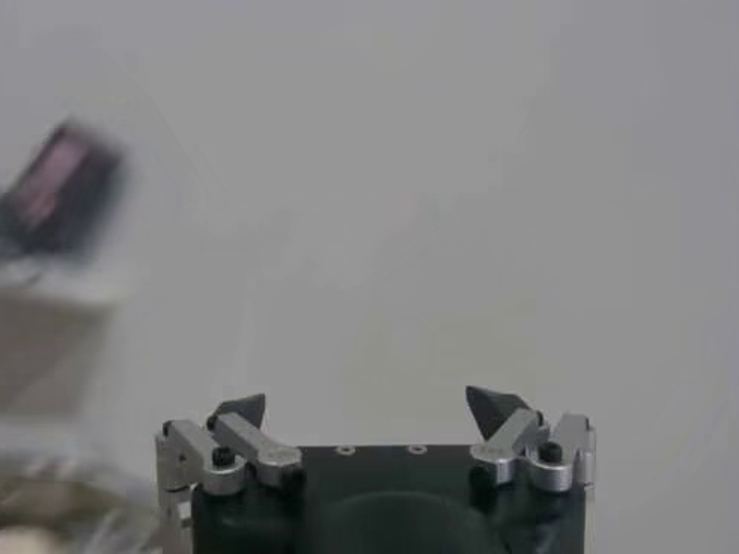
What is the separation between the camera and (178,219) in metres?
0.873

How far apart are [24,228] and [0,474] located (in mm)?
813

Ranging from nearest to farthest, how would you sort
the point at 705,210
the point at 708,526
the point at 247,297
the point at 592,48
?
the point at 708,526, the point at 705,210, the point at 592,48, the point at 247,297

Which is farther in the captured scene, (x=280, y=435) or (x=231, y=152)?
(x=231, y=152)

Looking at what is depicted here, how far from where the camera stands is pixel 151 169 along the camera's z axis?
95.2 centimetres

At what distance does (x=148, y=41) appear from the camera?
3.581ft

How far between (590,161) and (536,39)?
0.199m

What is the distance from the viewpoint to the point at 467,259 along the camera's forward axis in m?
0.607

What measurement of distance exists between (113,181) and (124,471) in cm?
56.2

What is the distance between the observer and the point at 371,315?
2.128ft

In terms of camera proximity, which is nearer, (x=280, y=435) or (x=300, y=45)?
(x=280, y=435)

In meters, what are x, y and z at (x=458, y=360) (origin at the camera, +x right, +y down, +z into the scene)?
(0.102, 0.097, 0.579)

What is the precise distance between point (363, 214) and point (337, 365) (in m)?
0.211

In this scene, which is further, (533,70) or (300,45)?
(300,45)

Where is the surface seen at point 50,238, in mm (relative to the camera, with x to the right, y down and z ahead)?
(-650, -78, 974)

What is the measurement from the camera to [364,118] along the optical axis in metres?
0.744

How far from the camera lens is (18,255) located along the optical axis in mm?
837

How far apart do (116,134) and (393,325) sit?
2.618ft

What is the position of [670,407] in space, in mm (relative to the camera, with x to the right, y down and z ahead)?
(264, 115, 443)

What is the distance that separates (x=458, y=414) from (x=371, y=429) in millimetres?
112

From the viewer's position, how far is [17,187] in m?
1.119

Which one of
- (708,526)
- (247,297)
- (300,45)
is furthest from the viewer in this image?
(300,45)

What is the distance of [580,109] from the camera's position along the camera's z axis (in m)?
0.586
